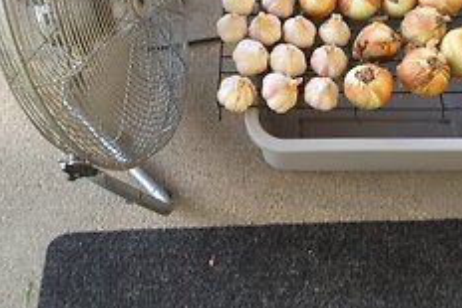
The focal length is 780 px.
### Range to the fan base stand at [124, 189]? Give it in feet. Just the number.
3.9

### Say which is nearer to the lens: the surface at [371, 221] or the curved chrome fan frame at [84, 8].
curved chrome fan frame at [84, 8]

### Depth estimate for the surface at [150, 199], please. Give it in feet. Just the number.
4.1

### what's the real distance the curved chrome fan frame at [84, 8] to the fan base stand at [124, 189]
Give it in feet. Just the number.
1.1

